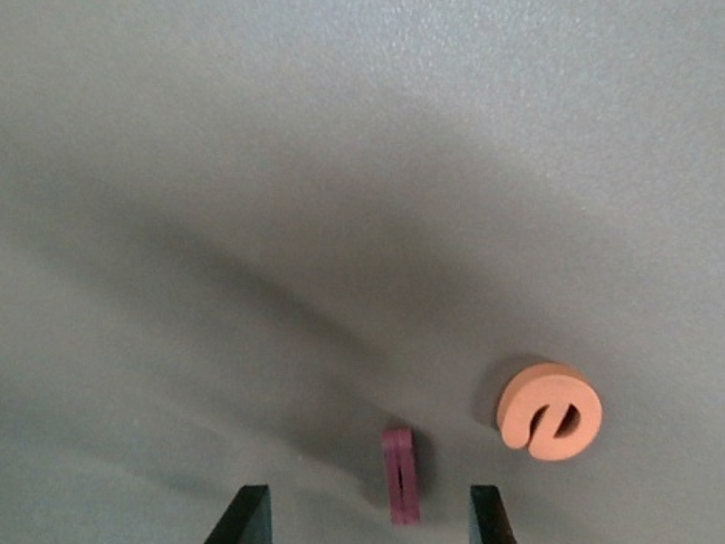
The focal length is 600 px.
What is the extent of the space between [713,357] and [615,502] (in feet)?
0.164

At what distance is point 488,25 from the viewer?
133 millimetres

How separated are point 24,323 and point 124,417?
3.4 cm

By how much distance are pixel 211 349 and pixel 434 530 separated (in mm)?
81

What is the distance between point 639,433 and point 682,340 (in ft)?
0.094

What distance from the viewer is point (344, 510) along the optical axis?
0.168 m

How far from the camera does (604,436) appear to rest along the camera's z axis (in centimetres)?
15.9

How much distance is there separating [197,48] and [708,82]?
0.117 m

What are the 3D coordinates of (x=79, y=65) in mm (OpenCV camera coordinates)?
(-63, -46, 139)

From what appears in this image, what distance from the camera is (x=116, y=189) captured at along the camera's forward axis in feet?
0.479

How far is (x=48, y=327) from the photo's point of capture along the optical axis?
15.6 cm

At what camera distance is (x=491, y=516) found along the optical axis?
0.136 meters

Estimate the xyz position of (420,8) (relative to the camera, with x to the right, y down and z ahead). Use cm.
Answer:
(1.3, -5.8, 13.3)

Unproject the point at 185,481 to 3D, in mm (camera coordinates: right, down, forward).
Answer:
(-49, 58, 167)

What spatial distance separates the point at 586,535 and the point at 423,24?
0.146 meters

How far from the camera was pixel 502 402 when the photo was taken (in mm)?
155

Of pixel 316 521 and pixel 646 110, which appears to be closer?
pixel 646 110

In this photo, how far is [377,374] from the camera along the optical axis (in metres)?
0.157

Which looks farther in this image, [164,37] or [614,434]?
[614,434]

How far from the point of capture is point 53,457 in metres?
0.166
